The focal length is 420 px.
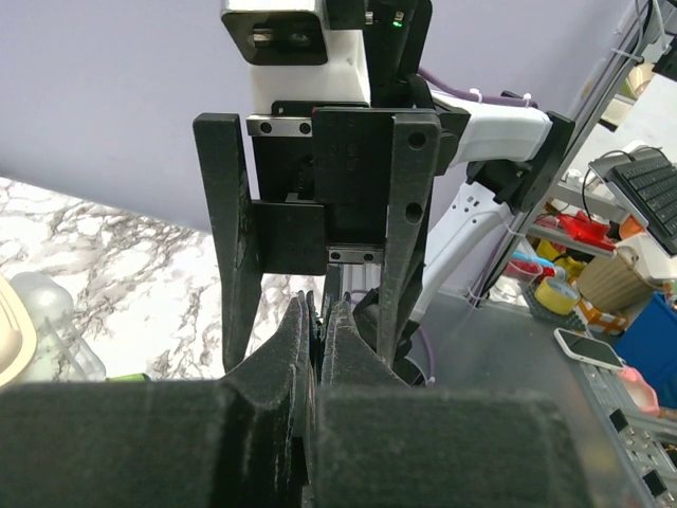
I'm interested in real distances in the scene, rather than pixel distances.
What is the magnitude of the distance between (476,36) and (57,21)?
0.671 metres

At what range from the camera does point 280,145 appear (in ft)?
0.715

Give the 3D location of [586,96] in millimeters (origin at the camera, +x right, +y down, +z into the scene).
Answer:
(399, -264, 666)

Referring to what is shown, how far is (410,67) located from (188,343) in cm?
48.2

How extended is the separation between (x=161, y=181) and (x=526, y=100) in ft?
2.152

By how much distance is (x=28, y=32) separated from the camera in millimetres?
673

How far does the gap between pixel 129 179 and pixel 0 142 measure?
0.246 m

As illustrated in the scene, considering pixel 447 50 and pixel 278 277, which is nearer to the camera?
pixel 447 50

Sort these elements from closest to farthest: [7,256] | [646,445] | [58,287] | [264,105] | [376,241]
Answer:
[264,105]
[376,241]
[58,287]
[7,256]
[646,445]

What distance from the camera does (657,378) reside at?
1962 mm

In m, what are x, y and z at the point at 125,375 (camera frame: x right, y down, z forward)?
(-0.277, 0.148, 0.526)

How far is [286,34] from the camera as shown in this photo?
17.1cm

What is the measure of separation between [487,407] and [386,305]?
156 millimetres

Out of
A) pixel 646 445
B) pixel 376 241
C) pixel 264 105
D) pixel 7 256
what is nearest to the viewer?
pixel 264 105

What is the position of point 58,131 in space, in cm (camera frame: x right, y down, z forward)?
(-52.7, -23.7, 76.3)

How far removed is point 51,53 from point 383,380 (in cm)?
86.8

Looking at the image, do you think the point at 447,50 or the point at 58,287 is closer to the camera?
the point at 58,287

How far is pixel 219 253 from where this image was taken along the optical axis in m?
0.198

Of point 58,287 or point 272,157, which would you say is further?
point 58,287

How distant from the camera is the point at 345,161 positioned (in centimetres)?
20.7

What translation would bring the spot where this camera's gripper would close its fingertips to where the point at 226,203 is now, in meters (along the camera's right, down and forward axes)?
(-0.049, -0.045, 0.050)

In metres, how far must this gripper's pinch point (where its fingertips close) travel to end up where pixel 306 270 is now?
0.103

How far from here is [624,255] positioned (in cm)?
233.0

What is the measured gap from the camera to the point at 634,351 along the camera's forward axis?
216.0cm

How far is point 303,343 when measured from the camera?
103 millimetres

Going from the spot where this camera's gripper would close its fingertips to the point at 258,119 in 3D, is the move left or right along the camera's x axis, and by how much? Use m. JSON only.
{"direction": "left", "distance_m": 0.035}

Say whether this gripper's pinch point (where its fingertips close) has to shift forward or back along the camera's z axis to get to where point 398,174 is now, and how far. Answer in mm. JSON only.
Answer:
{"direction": "forward", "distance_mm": 39}
